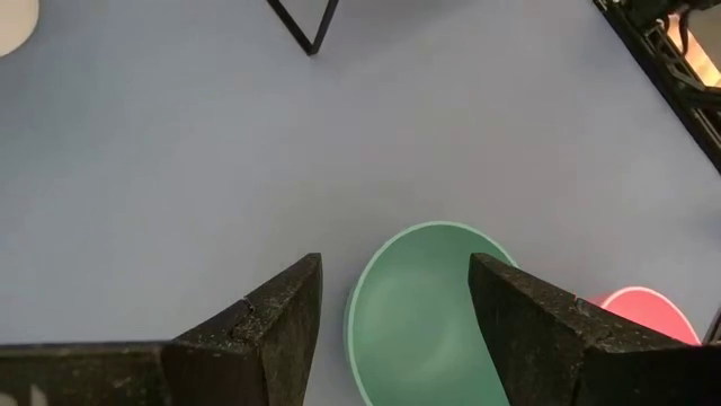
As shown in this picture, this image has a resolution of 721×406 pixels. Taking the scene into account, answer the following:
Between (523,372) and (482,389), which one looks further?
(482,389)

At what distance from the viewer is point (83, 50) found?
0.276 m

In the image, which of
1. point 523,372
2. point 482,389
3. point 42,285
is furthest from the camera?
point 482,389

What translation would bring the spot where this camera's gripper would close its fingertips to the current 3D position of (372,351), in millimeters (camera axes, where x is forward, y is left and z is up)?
(174, 4, -94)

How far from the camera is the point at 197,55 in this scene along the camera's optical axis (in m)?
0.307

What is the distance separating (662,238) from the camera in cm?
46.3

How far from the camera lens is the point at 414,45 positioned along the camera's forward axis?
39.6cm

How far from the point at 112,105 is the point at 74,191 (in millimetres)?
70

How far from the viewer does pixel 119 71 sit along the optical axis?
0.282m

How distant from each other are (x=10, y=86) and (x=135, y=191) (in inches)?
4.30

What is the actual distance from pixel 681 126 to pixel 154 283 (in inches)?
27.86

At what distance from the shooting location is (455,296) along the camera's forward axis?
12.18 inches

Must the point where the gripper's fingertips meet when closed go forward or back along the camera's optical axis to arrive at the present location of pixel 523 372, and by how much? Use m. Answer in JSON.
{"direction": "back", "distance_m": 0.032}

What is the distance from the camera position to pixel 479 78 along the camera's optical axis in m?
0.418

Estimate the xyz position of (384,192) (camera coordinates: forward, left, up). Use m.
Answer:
(0.338, -0.019, 0.013)

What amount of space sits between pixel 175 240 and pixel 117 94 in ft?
0.402

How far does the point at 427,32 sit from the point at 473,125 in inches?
4.67

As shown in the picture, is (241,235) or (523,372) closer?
(523,372)

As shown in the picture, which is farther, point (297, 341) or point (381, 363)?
point (381, 363)

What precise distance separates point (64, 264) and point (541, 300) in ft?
0.947

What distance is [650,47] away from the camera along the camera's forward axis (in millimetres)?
531

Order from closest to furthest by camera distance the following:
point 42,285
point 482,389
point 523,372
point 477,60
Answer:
point 523,372, point 42,285, point 482,389, point 477,60

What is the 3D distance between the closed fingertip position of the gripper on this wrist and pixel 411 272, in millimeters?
199

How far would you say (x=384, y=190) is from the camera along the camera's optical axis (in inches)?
13.34

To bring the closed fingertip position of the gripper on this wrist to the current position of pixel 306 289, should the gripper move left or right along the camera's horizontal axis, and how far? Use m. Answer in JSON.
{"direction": "left", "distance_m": 0.023}

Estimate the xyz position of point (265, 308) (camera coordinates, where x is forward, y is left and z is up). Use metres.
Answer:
(0.070, 0.019, -0.020)

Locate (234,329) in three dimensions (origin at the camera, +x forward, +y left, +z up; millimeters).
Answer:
(61, 22, -21)
